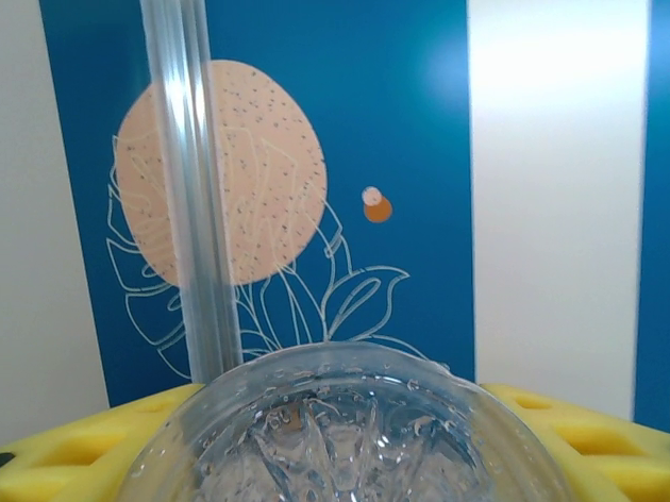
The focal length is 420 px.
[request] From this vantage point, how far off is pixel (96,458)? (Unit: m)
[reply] 0.073 m
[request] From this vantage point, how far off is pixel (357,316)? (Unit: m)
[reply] 0.415 m
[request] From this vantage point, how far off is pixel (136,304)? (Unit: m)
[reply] 0.381 m
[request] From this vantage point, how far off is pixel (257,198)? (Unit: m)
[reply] 0.432 m
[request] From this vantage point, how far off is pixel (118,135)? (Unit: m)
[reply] 0.363 m
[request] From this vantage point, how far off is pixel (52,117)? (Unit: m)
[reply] 0.310 m
